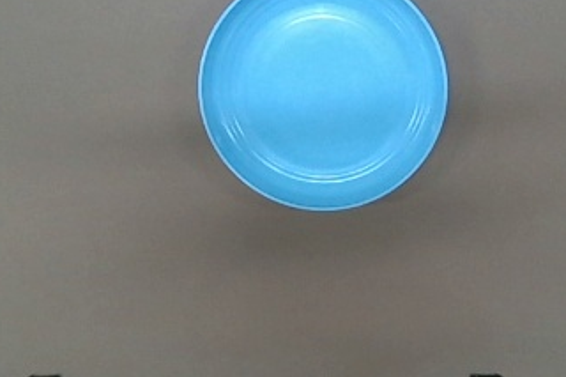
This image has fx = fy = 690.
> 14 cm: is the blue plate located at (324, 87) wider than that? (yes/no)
yes
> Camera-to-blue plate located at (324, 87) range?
That's 56.1 cm.
